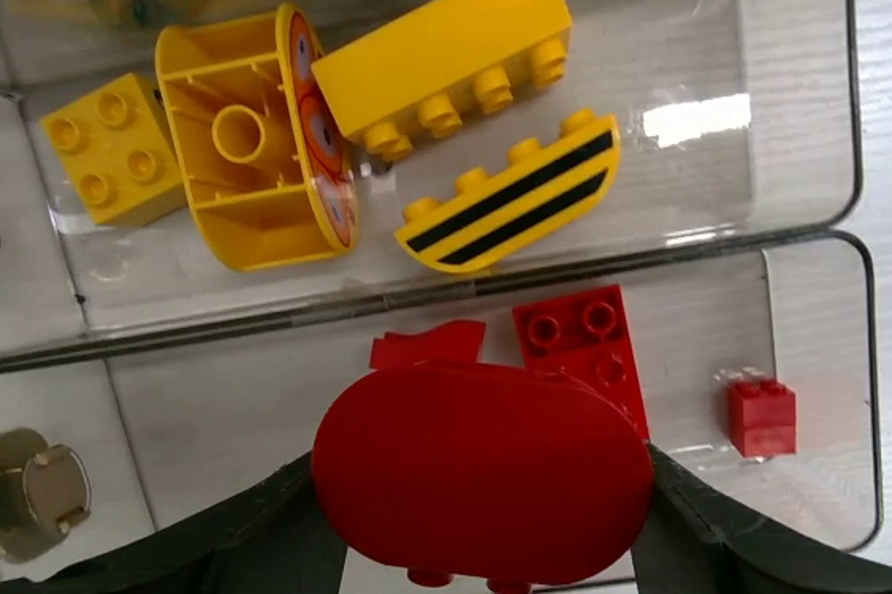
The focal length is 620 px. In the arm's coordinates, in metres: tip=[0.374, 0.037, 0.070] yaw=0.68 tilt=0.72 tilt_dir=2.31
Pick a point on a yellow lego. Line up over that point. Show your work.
Yellow lego: at (460, 54)
Where the gripper would land: (487, 451)
Error right in the picture ≈ -0.007 m
Error up in the picture ≈ 0.095 m
Picture right, in the arm's axes = (cos(yaw), sin(yaw)) = (cos(0.68), sin(0.68)) = (0.778, 0.629)
Picture up, in the arm's axes = (-sin(yaw), cos(yaw)) = (-0.629, 0.778)
Move = error right * picture right + error up * picture up = -0.007 * (0.778, 0.629) + 0.095 * (-0.629, 0.778) = (-0.065, 0.070) m
Goal = tip + move = (0.374, 0.037) + (-0.065, 0.070) = (0.309, 0.107) m
Length of the move = sqrt((-0.065)^2 + 0.070^2) = 0.096 m
Already lined up (within 0.02 m)? 0.096 >= 0.02, so no
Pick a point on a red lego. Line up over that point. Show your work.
Red lego: at (762, 406)
Where the gripper would land: (487, 451)
Error right in the picture ≈ 0.079 m
Error up in the picture ≈ 0.003 m
Picture right, in the arm's axes = (cos(yaw), sin(yaw)) = (cos(0.68), sin(0.68)) = (0.778, 0.629)
Picture up, in the arm's axes = (-sin(yaw), cos(yaw)) = (-0.629, 0.778)
Move = error right * picture right + error up * picture up = 0.079 * (0.778, 0.629) + 0.003 * (-0.629, 0.778) = (0.060, 0.052) m
Goal = tip + move = (0.374, 0.037) + (0.060, 0.052) = (0.434, 0.089) m
Length of the move = sqrt(0.060^2 + 0.052^2) = 0.079 m
Already lined up (within 0.02 m)? 0.079 >= 0.02, so no
